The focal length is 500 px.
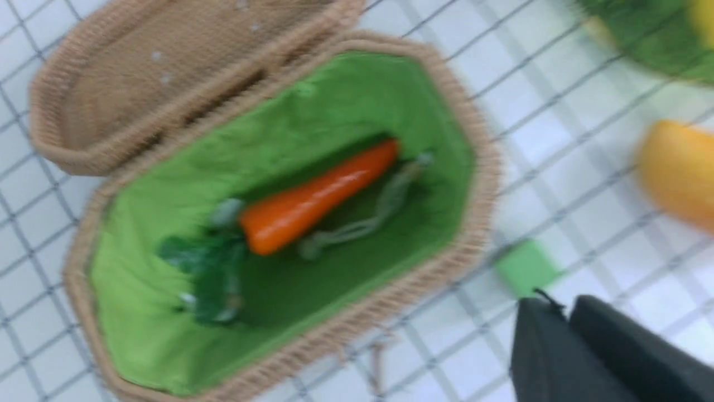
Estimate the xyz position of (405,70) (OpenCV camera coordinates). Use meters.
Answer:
(0.027, -0.082, 0.304)

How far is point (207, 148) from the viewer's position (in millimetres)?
325

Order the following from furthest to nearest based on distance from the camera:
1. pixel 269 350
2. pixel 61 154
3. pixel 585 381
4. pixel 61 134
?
pixel 61 134 → pixel 61 154 → pixel 269 350 → pixel 585 381

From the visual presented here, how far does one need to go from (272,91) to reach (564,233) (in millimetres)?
249

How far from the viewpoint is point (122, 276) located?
13.49 inches

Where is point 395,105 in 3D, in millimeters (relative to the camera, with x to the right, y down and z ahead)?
(24, -71, 349)

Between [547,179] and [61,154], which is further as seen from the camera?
[547,179]

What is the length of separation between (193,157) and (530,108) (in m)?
0.267

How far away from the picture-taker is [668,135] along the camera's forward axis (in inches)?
13.84

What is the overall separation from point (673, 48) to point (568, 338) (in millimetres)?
386

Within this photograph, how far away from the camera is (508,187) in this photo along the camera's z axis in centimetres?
40.9

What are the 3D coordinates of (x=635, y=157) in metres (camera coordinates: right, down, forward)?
(0.215, -0.039, 0.398)

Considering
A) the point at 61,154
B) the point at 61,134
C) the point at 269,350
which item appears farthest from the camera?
the point at 61,134

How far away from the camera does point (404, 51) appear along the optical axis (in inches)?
11.59

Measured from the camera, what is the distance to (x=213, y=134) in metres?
0.321

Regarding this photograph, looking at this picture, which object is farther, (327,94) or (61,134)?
(61,134)

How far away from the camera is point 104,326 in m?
0.315

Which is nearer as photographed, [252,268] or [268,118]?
[268,118]

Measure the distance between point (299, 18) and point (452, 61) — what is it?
13.2cm

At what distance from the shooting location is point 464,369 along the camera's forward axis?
1.297ft

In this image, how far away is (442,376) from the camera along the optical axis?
39.7cm

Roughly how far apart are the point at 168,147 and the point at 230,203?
9.2 centimetres

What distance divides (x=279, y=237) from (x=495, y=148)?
0.177m
